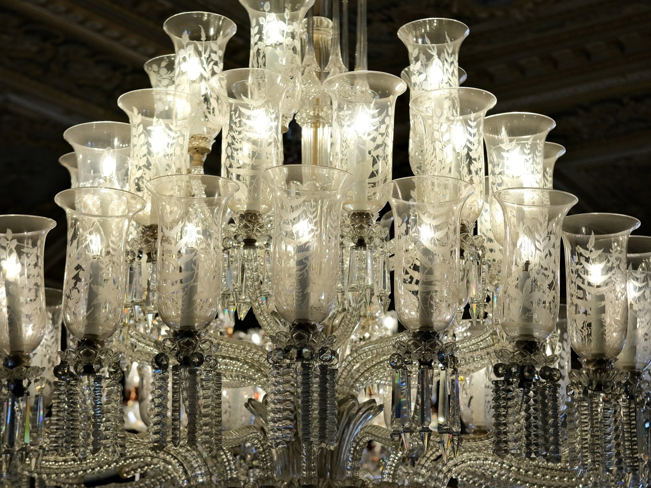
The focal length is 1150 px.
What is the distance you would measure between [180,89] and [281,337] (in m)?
0.86

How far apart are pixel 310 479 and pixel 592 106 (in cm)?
356

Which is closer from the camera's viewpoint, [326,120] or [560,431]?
[560,431]

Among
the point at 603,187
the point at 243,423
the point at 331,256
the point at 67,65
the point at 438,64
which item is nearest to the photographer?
the point at 331,256

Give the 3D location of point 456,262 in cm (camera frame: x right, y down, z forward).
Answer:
(28, 4, 250)

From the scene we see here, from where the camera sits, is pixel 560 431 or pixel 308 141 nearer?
pixel 560 431

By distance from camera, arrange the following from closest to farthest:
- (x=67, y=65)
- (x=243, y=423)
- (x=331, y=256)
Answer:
(x=331, y=256) < (x=243, y=423) < (x=67, y=65)

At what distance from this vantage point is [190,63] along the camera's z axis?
118 inches

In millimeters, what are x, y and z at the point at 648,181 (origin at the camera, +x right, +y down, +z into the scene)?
(1857, -359, 6640)

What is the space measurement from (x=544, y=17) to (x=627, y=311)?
2653 mm

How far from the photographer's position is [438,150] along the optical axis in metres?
2.83

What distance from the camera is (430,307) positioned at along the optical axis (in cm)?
244

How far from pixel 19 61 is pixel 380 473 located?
3023mm

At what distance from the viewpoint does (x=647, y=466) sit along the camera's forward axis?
2.78m

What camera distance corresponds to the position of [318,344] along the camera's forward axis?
2.39m

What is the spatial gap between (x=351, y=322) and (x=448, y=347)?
40 cm

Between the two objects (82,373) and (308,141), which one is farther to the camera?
(308,141)

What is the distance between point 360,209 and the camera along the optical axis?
2.77m

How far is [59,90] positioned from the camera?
224 inches

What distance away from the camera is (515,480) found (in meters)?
2.92

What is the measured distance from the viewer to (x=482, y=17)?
17.0 feet

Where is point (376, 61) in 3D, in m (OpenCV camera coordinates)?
(0.25, -0.89, 5.62)

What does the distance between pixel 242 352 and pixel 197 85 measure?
0.70 m
